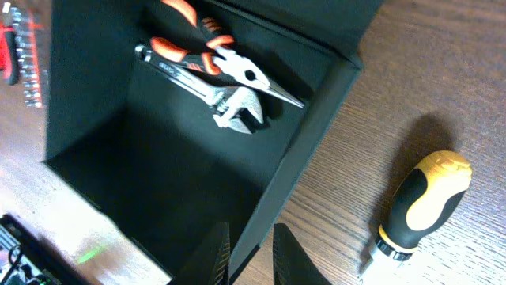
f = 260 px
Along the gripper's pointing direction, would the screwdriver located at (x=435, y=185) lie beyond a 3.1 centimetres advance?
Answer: Yep
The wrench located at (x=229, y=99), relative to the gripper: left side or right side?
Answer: left
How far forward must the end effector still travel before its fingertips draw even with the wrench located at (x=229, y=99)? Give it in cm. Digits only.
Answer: 12.9
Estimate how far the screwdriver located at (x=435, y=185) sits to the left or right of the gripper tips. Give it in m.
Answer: right 0.102
